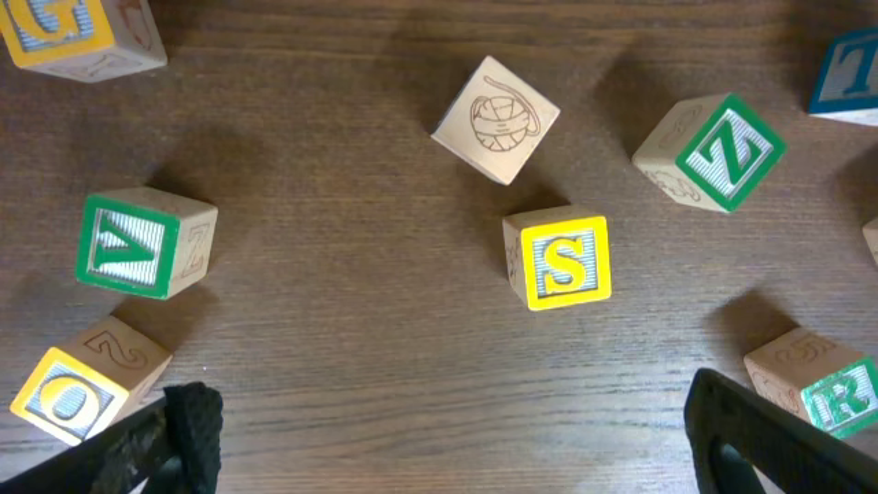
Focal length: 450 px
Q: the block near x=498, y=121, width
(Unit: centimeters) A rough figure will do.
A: Maybe 3cm.
